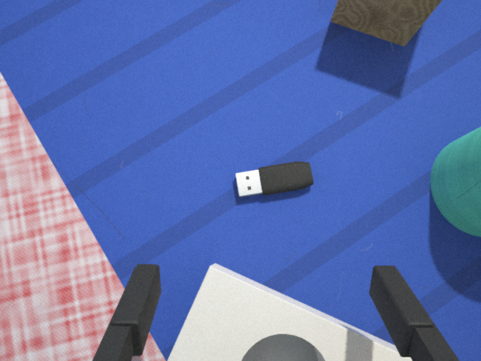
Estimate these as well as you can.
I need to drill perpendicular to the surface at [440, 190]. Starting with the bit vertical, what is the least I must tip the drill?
89 degrees
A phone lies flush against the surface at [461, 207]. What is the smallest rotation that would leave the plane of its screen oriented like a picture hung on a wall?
0 degrees
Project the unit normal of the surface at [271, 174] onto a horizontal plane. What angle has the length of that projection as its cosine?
89 degrees
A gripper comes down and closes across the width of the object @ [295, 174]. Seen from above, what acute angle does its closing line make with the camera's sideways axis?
79 degrees
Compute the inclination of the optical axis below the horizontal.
80 degrees
